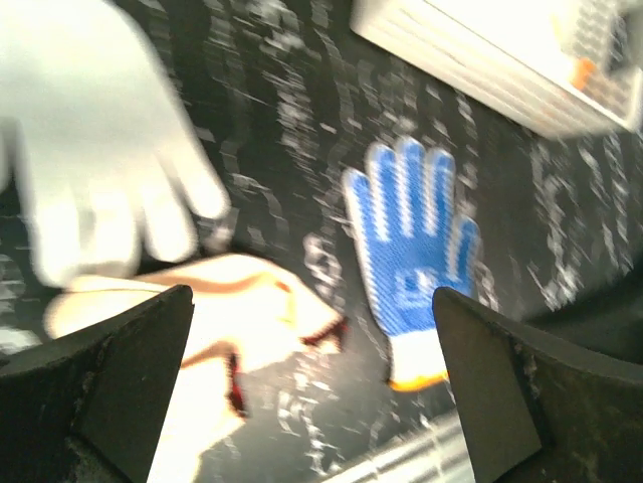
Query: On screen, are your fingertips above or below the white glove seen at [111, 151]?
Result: below
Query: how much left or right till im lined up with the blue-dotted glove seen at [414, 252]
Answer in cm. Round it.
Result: right by 9 cm
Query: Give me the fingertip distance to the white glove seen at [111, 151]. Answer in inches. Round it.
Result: 7 in
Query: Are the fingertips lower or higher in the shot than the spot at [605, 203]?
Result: lower
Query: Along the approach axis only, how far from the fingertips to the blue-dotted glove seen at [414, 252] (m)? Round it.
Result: 0.15 m
